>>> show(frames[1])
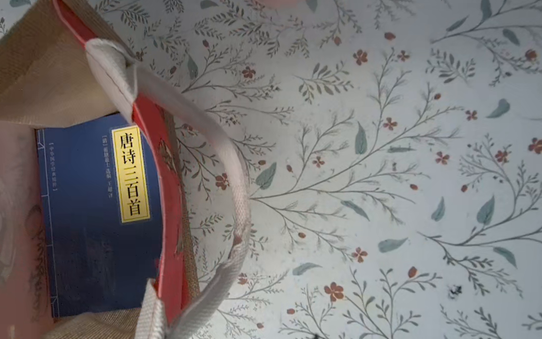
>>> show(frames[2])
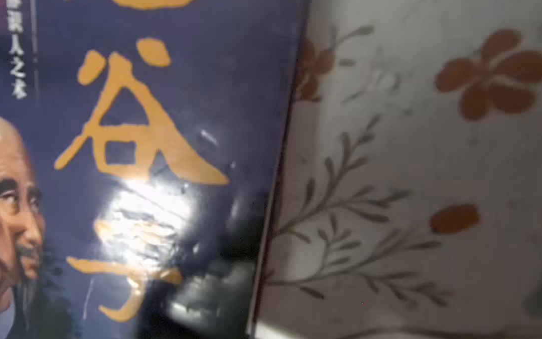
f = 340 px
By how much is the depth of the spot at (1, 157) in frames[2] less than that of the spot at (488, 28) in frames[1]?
38 centimeters
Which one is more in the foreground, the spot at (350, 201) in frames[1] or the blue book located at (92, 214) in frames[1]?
the blue book located at (92, 214) in frames[1]
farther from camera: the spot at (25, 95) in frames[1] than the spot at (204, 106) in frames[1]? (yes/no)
no
